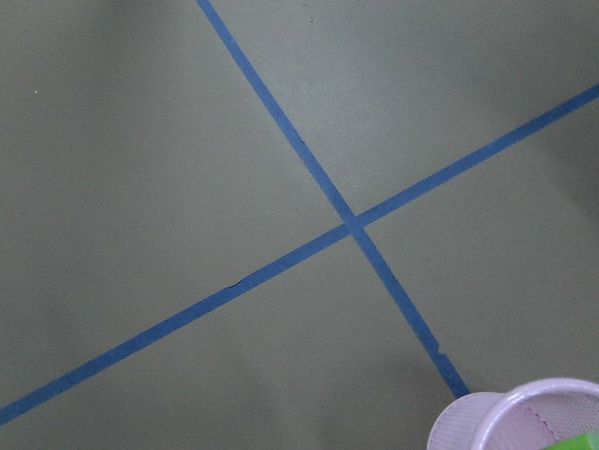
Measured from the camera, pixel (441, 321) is 29.3 centimetres away.
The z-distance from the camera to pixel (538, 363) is 28.0 centimetres.
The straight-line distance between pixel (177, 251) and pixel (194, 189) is 5.1 centimetres.
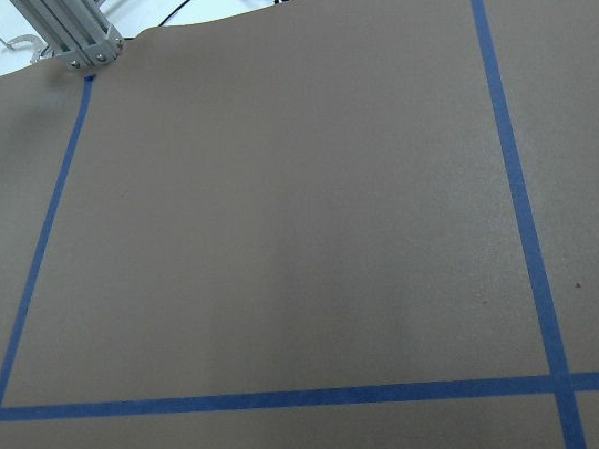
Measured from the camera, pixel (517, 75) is 39.7 centimetres away.
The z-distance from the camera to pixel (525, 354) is 29.5 centimetres.
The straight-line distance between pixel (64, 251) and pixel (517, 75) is 40.4 centimetres.
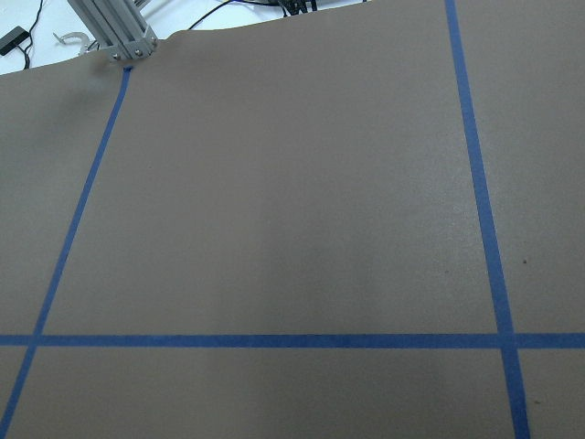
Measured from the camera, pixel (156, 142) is 47.7 centimetres away.
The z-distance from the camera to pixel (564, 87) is 37.3 centimetres.
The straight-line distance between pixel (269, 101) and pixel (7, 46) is 76.6 centimetres.
